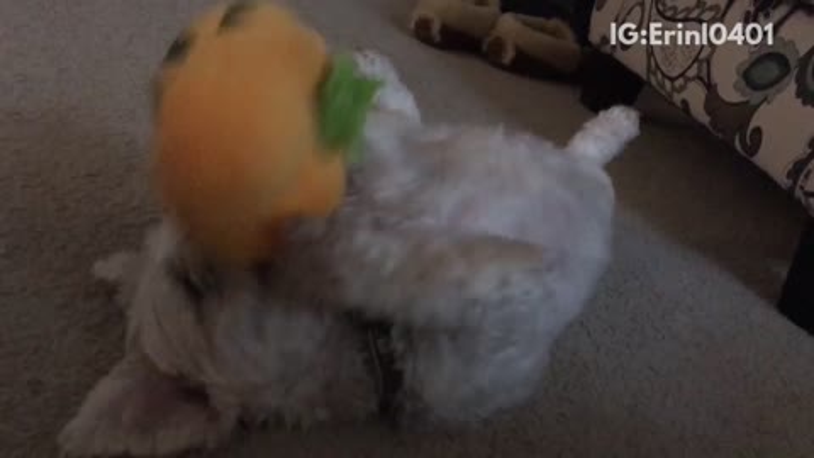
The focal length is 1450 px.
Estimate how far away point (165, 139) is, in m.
0.79
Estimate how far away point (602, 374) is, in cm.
104.0
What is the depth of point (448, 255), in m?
0.83
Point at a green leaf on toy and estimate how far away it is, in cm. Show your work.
Position in the image: (345, 107)
Edges: (346, 160), (350, 56)
Span in the image = √((350 − 346)² + (160 − 56)²) = 104 px
Physical span ≈ 6.0 cm
Distance from the camera = focal length × physical span ÷ span in the image = 1450 × 6.0 ÷ 104 = 83.7 cm
